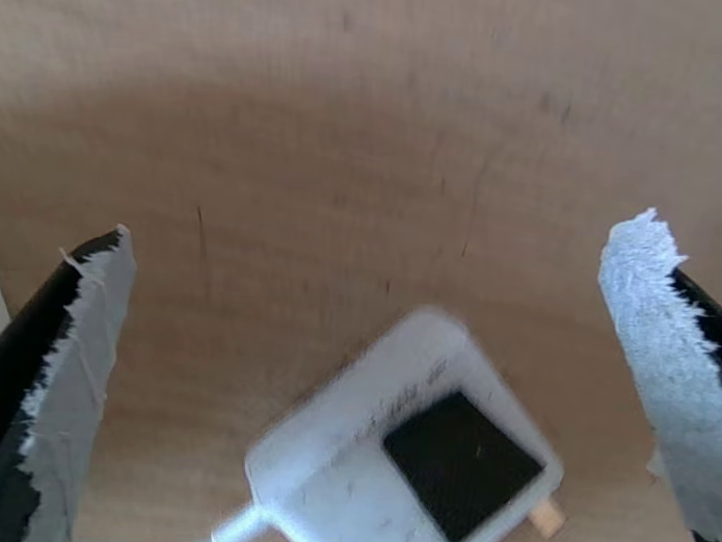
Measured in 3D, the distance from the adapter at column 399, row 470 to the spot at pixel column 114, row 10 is 12 centimeters.
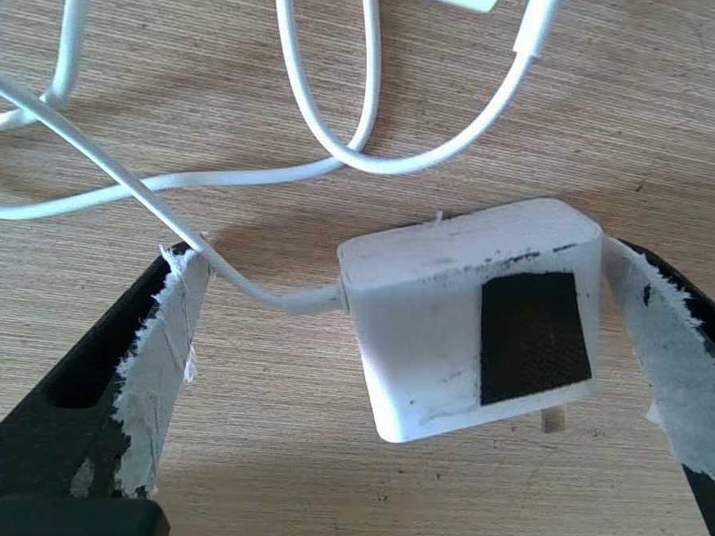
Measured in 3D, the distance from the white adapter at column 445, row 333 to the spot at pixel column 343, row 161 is 5 centimeters.
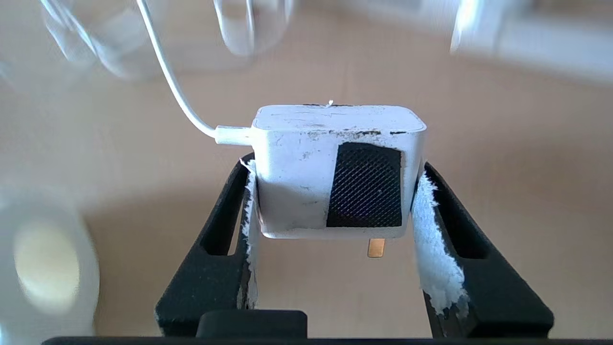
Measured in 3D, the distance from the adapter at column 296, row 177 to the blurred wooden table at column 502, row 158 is 19 centimeters.
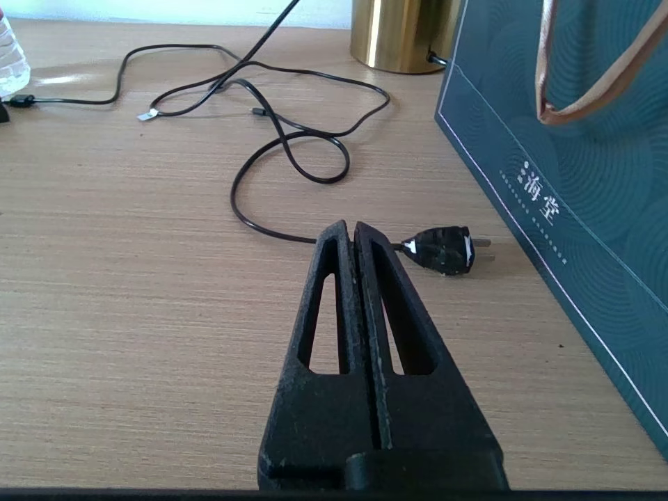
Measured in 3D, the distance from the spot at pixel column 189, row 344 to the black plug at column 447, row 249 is 17 centimeters.
